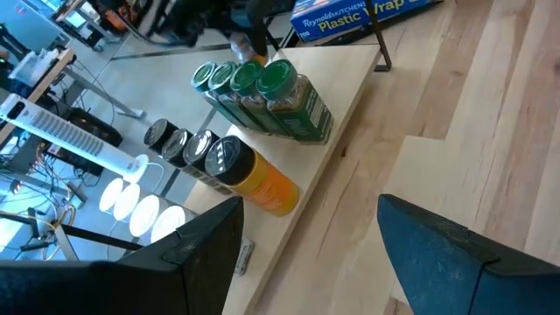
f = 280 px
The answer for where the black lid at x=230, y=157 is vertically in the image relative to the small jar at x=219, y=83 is down.
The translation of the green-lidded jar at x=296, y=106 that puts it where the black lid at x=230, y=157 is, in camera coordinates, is 2.4 inches left, 2.1 inches down and 1.5 inches back.
